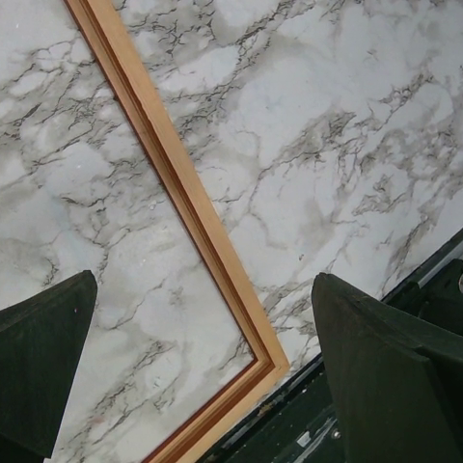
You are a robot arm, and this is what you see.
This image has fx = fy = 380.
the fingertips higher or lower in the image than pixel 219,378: Higher
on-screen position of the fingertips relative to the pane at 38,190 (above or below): Below
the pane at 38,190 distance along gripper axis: 9.4 centimetres
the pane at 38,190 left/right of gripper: Left
